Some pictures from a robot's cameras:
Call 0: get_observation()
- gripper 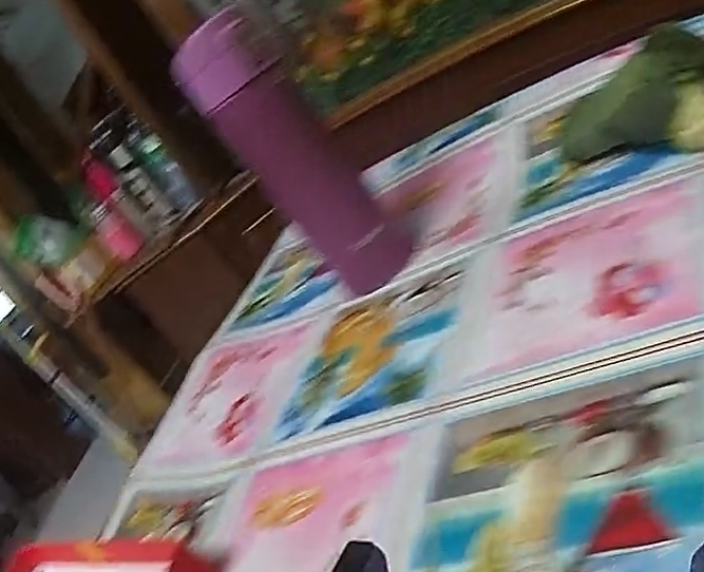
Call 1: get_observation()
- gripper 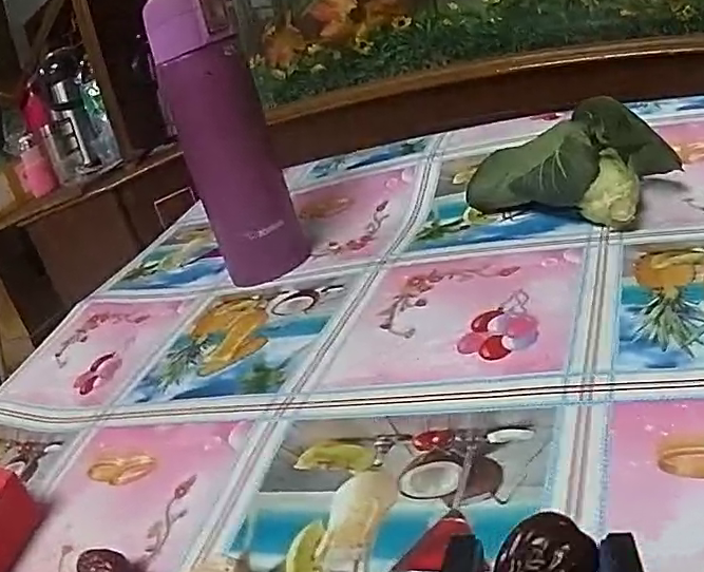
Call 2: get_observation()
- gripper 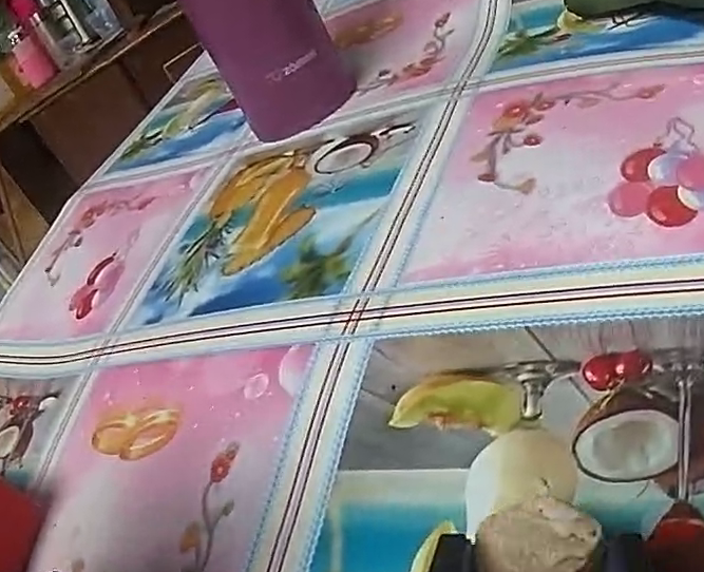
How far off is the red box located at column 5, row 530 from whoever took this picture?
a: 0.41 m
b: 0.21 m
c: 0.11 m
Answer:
b: 0.21 m
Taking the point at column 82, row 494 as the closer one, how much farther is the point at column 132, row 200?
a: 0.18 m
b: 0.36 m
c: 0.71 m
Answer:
a: 0.18 m
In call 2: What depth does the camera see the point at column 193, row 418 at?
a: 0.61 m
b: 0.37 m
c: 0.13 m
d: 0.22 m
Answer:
d: 0.22 m
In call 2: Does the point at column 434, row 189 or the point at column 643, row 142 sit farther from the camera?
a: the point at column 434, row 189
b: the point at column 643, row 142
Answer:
a: the point at column 434, row 189
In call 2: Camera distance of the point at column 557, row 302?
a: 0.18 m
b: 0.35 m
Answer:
a: 0.18 m
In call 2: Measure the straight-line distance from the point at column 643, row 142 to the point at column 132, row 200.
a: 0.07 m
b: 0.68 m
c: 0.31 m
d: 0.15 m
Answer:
c: 0.31 m
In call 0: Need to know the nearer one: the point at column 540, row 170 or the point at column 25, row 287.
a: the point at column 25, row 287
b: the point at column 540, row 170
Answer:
b: the point at column 540, row 170
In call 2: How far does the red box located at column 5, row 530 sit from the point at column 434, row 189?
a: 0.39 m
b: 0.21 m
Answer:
b: 0.21 m
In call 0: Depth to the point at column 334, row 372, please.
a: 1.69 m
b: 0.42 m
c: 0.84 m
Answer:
b: 0.42 m
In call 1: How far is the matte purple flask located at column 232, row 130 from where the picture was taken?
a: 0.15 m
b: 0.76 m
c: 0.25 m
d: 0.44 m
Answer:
d: 0.44 m
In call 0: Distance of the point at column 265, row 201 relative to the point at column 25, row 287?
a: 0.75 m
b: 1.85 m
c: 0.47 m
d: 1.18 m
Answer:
d: 1.18 m
